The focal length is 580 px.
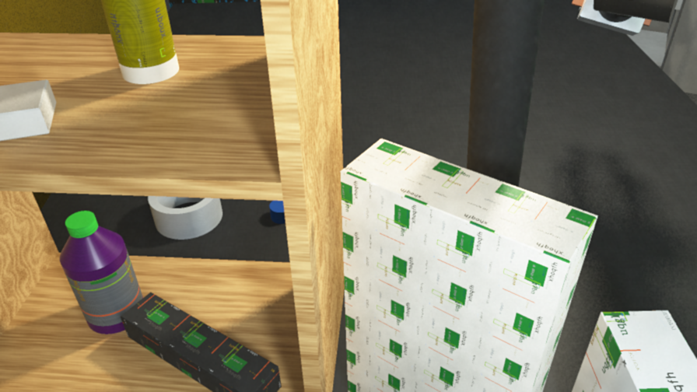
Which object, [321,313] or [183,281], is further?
[183,281]

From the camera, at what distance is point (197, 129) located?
0.446 meters

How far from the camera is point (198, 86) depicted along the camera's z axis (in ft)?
1.651

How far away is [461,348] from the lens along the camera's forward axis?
47.5 cm

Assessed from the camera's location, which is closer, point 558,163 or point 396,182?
point 396,182

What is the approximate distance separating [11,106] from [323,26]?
0.244 metres

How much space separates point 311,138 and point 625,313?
0.310 m

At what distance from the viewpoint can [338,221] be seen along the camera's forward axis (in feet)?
2.136

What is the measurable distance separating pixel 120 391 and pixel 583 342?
530 mm

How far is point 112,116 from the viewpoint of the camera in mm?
465

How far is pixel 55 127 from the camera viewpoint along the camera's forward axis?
0.454 m

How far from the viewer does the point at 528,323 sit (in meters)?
0.414

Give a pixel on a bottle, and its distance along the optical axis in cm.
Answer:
[99,273], 63.6 cm

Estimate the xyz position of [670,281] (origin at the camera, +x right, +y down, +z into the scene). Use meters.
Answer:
(0.422, 0.112, 0.763)

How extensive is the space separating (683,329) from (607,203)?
0.801 feet

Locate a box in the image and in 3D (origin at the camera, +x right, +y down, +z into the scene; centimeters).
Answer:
(198, 348), at (-16.1, 16.4, 62.6)

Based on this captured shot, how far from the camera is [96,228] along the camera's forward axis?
63.4 centimetres

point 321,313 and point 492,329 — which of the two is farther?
point 321,313

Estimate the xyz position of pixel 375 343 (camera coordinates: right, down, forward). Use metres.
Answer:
(0.025, 0.139, 0.548)
